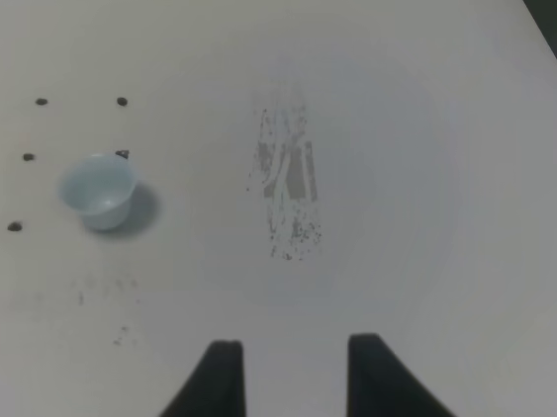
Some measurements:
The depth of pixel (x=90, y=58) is 59 centimeters.
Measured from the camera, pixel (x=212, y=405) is 9 centimeters away.
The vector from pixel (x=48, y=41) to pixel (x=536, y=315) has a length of 52 centimeters.
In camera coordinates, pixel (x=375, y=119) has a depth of 53 centimeters.
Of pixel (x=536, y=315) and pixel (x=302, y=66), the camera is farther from pixel (x=302, y=66).
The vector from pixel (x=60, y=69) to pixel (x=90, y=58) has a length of 3 centimeters.
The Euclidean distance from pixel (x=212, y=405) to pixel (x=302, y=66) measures 52 centimeters.
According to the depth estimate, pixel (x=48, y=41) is 61 centimeters from the camera.
